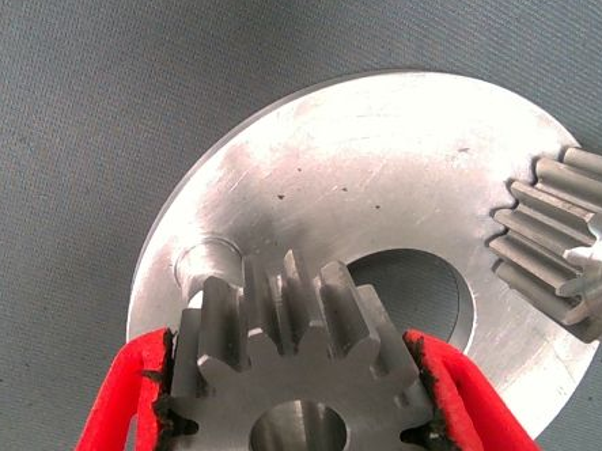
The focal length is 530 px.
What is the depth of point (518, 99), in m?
0.130
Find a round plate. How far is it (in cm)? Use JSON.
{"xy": [353, 169], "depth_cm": 12.8}
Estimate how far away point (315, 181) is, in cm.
12.8
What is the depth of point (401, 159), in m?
0.129
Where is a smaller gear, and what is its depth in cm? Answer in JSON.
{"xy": [579, 247], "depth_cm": 11.4}
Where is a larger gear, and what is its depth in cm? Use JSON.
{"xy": [299, 390], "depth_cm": 7.8}
